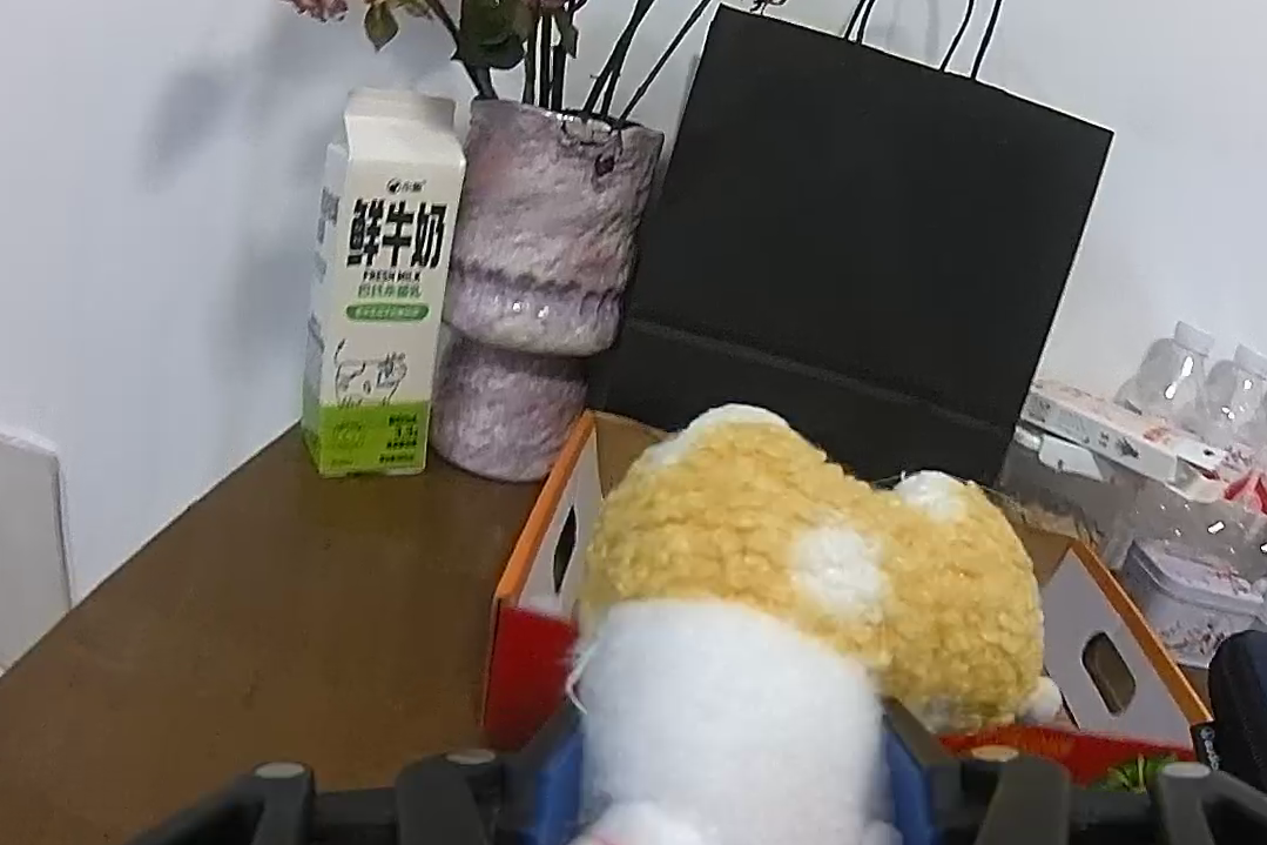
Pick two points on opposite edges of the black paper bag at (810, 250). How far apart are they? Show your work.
Actual span: about 25.1 cm
Endpoints: (654, 199), (1048, 329)
Span in the image = sqrt((1048 - 654)^2 + (329 - 199)^2) = 415 px
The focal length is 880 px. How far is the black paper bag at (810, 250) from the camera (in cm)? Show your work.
Depth = focal length * actual span / span in the image = 880 * 25.1 / 415 = 53.2 cm
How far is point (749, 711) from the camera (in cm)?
12.2
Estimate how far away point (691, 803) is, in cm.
11.1
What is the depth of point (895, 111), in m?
0.47
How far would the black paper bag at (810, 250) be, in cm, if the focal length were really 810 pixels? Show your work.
Depth = focal length * actual span / span in the image = 810 * 25.1 / 415 = 49.0 cm
